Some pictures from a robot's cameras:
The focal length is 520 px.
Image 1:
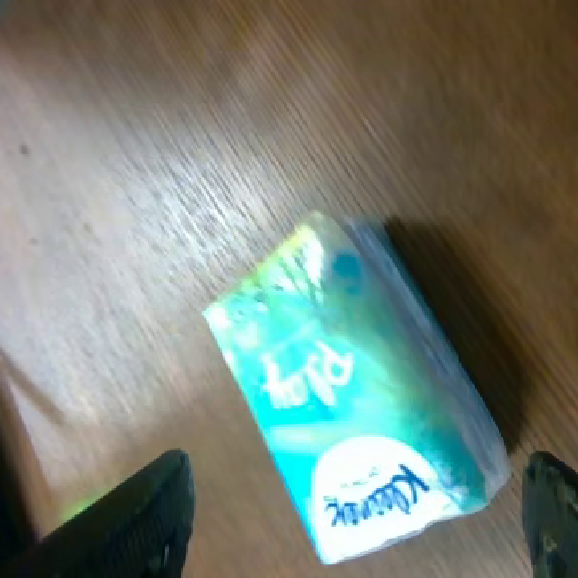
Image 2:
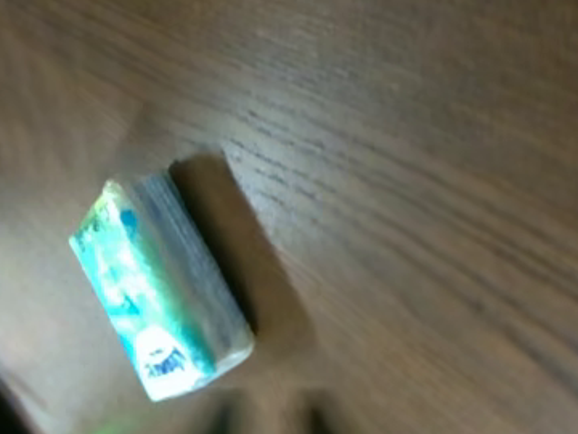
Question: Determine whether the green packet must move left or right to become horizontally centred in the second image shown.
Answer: right

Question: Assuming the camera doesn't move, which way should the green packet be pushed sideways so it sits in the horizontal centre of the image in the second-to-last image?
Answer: left

